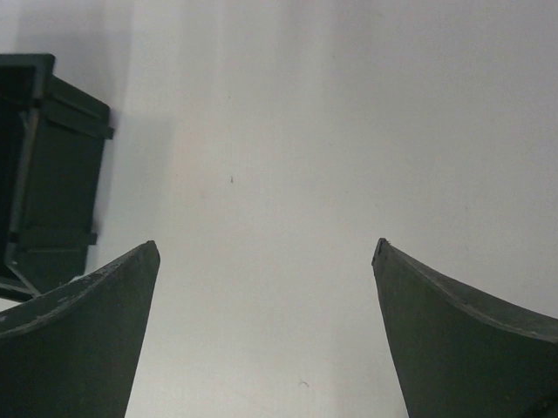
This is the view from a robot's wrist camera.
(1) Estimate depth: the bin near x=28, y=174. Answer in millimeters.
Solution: 238 mm
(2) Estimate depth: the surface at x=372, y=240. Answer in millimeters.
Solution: 257 mm
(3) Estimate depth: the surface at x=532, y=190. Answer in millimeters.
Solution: 240 mm
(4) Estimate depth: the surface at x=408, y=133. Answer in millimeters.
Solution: 259 mm
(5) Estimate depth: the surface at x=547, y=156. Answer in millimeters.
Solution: 240 mm
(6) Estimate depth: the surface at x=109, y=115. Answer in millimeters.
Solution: 309 mm
